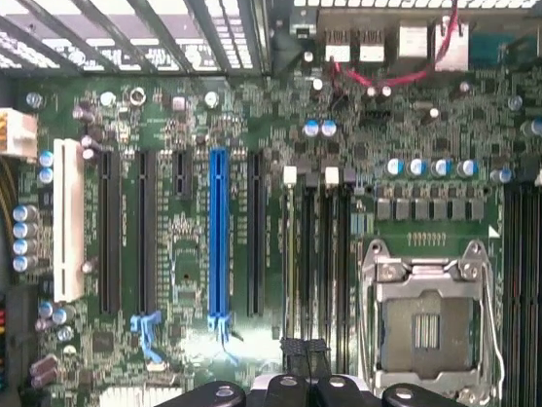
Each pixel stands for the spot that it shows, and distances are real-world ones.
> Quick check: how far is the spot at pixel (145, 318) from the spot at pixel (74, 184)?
Roughly 8.2 cm.
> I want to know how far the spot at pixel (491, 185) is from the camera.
Roughly 21.3 cm.
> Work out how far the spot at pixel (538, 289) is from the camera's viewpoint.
Roughly 21.0 cm.
